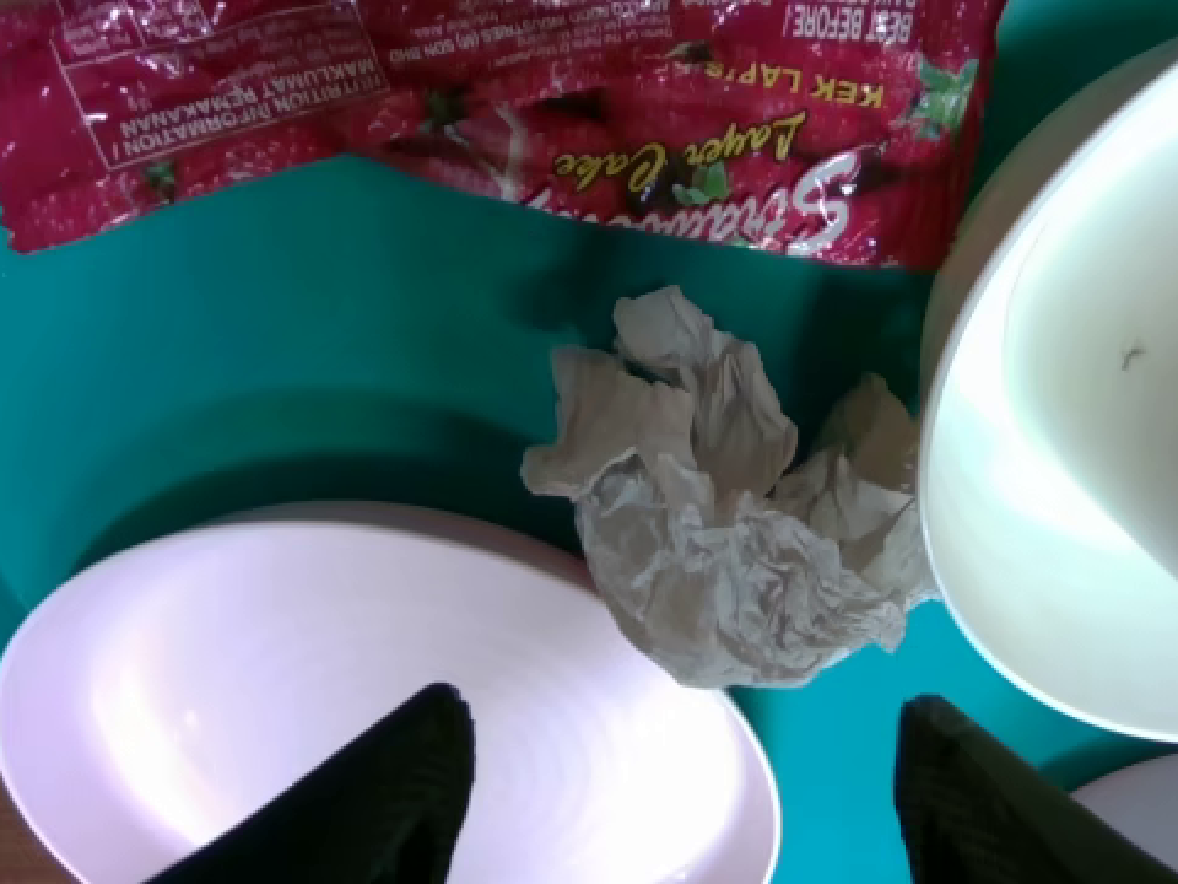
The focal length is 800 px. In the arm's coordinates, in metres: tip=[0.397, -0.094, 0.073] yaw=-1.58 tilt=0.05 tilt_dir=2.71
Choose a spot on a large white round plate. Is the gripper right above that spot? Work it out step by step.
Large white round plate: pixel (219, 654)
Spot straight below the gripper: (687, 549)
Offset right in the picture ~ -0.113 m
Offset up in the picture ~ -0.062 m
Picture right, in the arm's axes = (cos(yaw), sin(yaw)) = (cos(-1.58), sin(-1.58)) = (-0.009, -1.000)
Picture up, in the arm's axes = (-sin(yaw), cos(yaw)) = (1.000, -0.009)
Move = offset right * picture right + offset up * picture up = -0.113 * (-0.009, -1.000) + (-0.062) * (1.000, -0.009) = (-0.061, 0.114) m
Target = tip + move = (0.397, -0.094) + (-0.061, 0.114) = (0.336, 0.020) m
Distance to move = sqrt((-0.061)**2 + 0.114**2) = 0.129 m
Lined up (within 0.02 m)? 0.129 >= 0.02, so no
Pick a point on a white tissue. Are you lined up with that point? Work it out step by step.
White tissue: pixel (759, 563)
Spot straight below the gripper: (687, 549)
Offset right in the picture ~ 0.011 m
Offset up in the picture ~ -0.002 m
Picture right, in the arm's axes = (cos(yaw), sin(yaw)) = (cos(-1.58), sin(-1.58)) = (-0.009, -1.000)
Picture up, in the arm's axes = (-sin(yaw), cos(yaw)) = (1.000, -0.009)
Move = offset right * picture right + offset up * picture up = 0.011 * (-0.009, -1.000) + (-0.002) * (1.000, -0.009) = (-0.002, -0.011) m
Target = tip + move = (0.397, -0.094) + (-0.002, -0.011) = (0.395, -0.105) m
Distance to move = sqrt((-0.002)**2 + (-0.011)**2) = 0.011 m
Lined up (within 0.02 m)? 0.011 < 0.02, so yes
